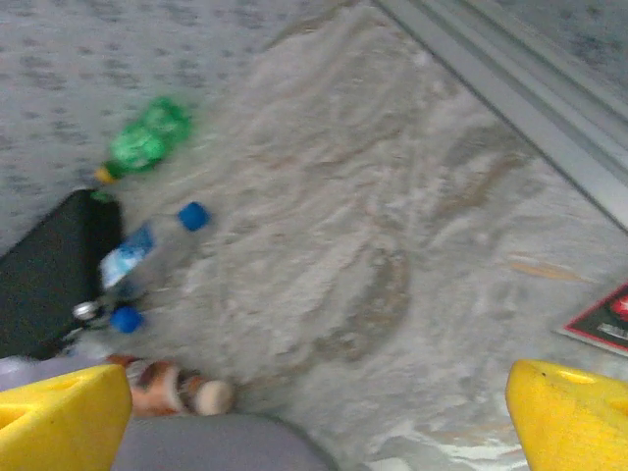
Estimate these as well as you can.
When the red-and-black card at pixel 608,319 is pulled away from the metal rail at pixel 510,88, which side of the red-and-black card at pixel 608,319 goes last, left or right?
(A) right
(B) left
B
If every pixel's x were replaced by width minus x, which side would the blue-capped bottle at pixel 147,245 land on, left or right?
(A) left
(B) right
B
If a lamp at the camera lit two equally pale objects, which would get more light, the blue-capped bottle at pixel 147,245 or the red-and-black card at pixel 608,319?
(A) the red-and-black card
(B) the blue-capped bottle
A
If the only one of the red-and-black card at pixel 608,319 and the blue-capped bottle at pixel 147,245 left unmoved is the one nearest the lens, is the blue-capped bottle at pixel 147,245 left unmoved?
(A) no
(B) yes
A
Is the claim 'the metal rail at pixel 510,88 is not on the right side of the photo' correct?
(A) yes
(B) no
B
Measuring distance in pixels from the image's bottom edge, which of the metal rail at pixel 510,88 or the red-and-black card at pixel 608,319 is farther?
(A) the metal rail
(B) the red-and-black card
A
